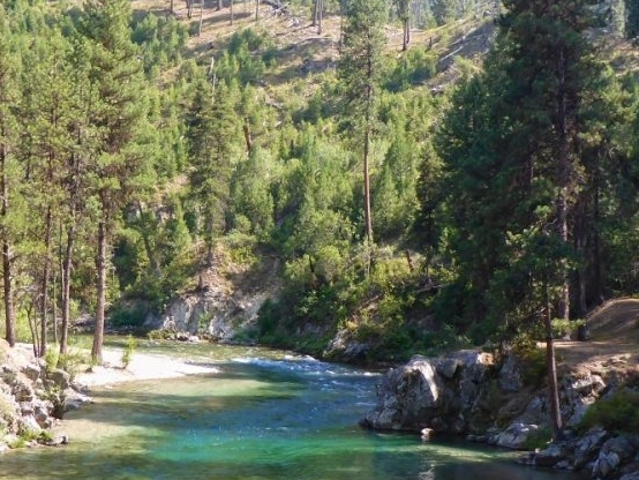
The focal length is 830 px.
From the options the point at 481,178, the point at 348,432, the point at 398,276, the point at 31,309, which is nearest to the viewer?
the point at 348,432

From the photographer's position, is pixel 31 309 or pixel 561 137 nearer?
pixel 561 137

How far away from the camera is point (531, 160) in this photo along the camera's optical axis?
4093cm

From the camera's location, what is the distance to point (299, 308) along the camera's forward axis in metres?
73.2

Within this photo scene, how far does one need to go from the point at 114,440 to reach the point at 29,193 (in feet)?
55.5

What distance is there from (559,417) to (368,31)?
48385mm

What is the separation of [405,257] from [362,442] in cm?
3729

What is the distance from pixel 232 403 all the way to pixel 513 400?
547 inches

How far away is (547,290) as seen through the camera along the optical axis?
3089cm

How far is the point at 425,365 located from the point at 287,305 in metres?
38.8

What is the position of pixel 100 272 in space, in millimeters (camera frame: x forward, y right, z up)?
(50272, -13520, -2024)

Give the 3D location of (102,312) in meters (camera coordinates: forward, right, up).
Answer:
(50.03, -13.38, -4.42)

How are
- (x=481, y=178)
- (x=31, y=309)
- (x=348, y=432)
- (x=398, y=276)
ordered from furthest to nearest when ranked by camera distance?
(x=398, y=276), (x=31, y=309), (x=481, y=178), (x=348, y=432)

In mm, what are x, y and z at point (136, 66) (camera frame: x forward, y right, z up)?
(49733, -11200, 10615)

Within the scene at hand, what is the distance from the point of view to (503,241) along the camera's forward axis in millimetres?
40589

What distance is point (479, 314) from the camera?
5154cm

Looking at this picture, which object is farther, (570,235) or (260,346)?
(260,346)

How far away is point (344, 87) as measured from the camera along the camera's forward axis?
3018 inches

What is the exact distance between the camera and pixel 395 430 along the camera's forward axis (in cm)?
3604

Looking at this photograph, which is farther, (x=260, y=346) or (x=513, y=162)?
(x=260, y=346)

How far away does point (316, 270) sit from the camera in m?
73.3

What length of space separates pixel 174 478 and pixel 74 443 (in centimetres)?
706

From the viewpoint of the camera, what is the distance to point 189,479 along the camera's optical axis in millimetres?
26031
